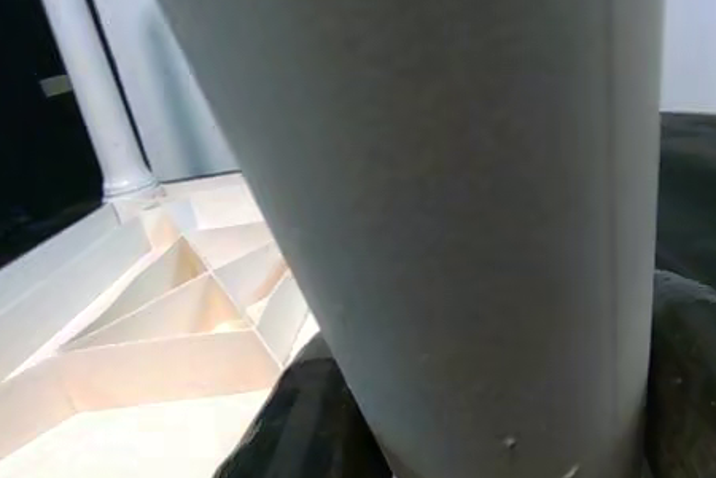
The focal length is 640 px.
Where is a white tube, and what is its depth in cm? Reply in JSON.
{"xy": [128, 174], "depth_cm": 54.2}
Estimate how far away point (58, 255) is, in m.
0.43
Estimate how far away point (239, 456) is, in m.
0.06
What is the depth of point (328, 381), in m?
0.07
